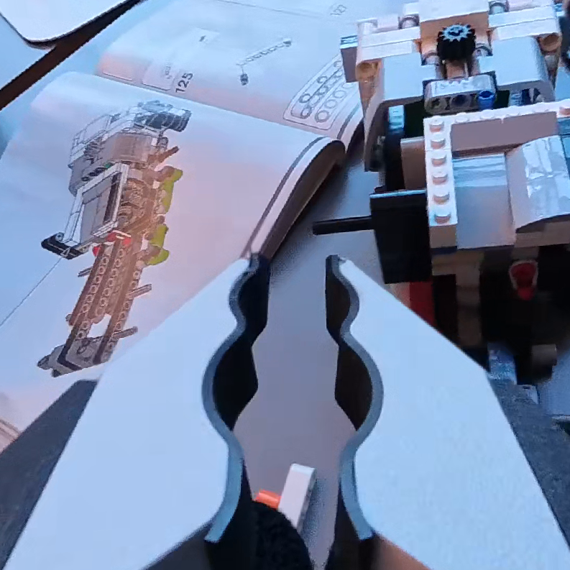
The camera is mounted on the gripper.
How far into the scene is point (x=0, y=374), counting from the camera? Close to 245 mm.
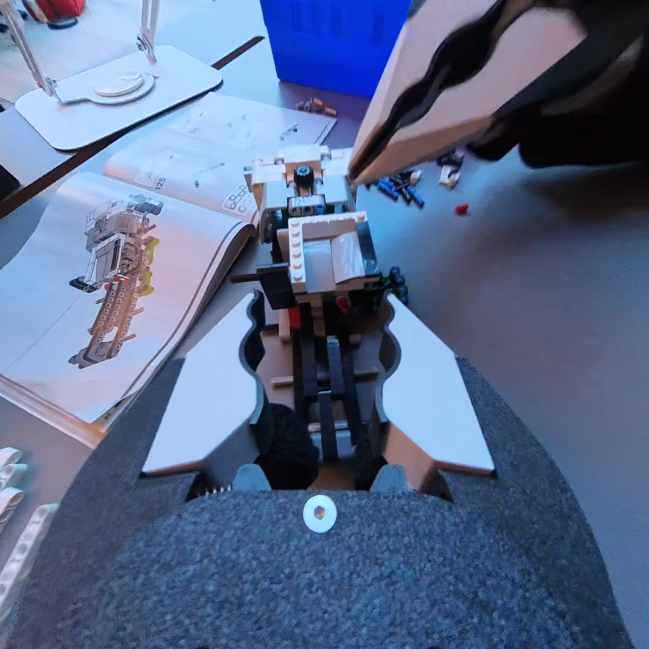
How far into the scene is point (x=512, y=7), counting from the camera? Close to 127 mm.
